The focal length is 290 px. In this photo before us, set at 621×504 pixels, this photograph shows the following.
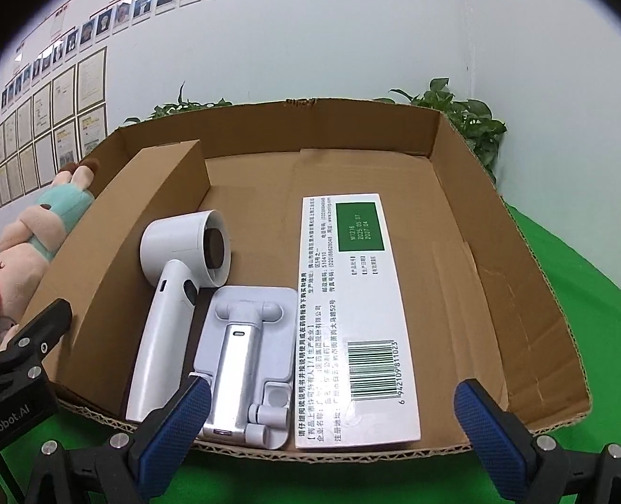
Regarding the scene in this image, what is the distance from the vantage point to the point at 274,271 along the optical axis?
233 mm

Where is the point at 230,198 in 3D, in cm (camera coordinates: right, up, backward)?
(-8.8, 6.0, -31.0)

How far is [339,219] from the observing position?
215 millimetres

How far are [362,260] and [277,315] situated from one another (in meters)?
0.066

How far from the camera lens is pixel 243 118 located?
34.7 centimetres

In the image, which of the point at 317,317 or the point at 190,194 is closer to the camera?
the point at 317,317

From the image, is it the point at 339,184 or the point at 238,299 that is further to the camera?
the point at 339,184

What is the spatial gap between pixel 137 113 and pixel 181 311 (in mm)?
1371

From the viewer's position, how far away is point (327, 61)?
3.177 ft

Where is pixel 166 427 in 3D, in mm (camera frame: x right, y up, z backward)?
(-45, -51, -68)

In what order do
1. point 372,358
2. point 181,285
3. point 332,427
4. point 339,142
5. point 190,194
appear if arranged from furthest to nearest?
point 339,142 → point 190,194 → point 181,285 → point 372,358 → point 332,427

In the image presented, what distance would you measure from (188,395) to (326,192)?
254mm

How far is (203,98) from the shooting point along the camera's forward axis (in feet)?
3.486

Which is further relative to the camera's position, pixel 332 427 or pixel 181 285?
pixel 181 285

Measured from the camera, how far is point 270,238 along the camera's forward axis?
0.261 meters

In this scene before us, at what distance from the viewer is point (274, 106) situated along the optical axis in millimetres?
334

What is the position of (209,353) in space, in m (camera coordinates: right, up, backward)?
(-0.067, -0.064, -0.174)

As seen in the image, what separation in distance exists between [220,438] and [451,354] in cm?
15.7

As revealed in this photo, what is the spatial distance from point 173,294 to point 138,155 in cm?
20.4

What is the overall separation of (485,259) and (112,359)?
29.0cm

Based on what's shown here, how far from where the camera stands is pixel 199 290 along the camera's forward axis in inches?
8.34

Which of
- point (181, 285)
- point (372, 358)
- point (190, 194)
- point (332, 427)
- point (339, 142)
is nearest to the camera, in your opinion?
point (332, 427)

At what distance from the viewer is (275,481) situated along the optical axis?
0.404 feet
